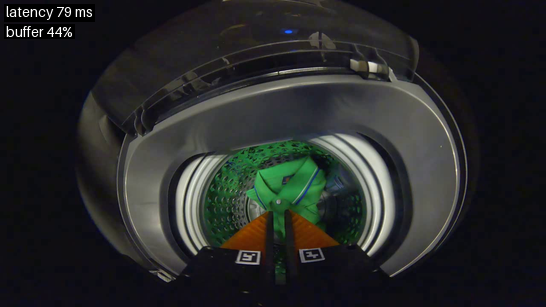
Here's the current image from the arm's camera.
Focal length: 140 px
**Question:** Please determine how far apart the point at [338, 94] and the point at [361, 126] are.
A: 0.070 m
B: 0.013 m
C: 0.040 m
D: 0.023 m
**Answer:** C

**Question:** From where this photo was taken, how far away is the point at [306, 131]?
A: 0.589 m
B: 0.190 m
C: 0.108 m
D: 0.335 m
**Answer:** C

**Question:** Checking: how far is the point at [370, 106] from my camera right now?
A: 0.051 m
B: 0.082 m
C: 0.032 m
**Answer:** B

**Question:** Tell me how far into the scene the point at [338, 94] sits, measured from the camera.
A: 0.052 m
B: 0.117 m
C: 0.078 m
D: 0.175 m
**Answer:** C

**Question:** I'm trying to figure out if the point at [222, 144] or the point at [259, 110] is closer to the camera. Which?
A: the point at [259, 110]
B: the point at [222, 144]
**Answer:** A

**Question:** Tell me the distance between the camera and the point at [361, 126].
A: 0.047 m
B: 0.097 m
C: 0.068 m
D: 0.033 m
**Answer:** B

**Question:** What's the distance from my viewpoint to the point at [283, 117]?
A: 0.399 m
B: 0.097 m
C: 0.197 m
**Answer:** B

